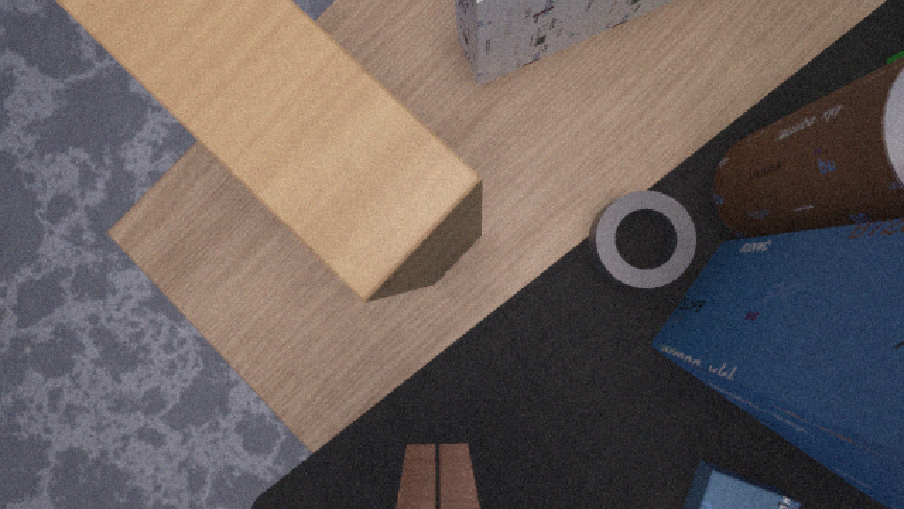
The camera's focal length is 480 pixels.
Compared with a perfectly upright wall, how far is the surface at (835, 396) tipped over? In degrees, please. 0 degrees
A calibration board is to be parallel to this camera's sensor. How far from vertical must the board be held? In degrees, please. 86 degrees
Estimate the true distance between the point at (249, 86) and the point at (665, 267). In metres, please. 0.217 m
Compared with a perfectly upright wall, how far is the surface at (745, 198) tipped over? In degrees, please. 0 degrees
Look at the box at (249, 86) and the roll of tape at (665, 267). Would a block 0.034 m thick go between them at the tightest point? yes
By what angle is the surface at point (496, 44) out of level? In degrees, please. 90 degrees
